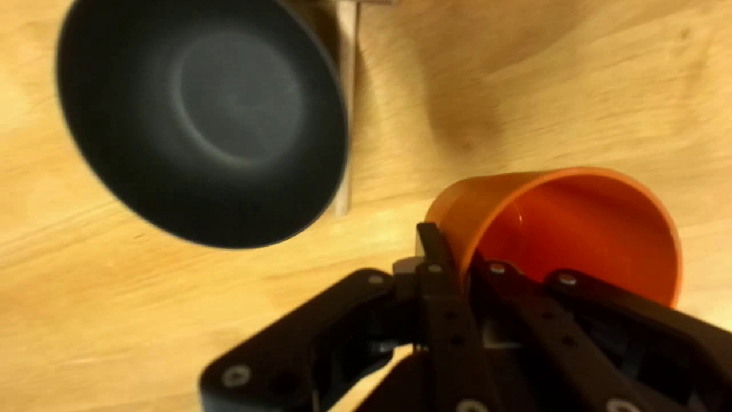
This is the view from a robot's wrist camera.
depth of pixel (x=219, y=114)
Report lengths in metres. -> 0.314 m
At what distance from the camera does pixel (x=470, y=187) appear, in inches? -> 6.9 in
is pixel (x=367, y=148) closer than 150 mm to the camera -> No
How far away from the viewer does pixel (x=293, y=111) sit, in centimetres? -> 30.8 cm
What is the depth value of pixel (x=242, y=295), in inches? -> 15.8 in
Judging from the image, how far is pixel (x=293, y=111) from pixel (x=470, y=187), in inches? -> 6.9 in
